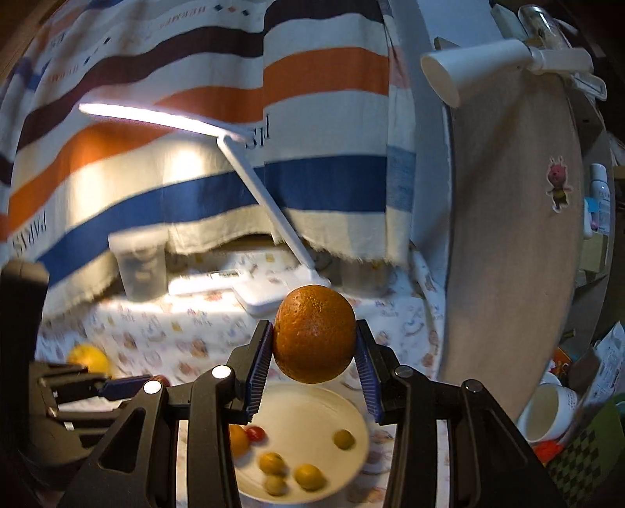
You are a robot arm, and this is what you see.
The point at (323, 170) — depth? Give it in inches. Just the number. 9.9
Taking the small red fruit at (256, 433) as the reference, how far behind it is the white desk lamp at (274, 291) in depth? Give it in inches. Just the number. 3.2
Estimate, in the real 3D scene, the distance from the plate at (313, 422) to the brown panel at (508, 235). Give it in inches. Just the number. 13.2
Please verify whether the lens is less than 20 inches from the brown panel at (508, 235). Yes
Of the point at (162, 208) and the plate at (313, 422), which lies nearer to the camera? plate at (313, 422)
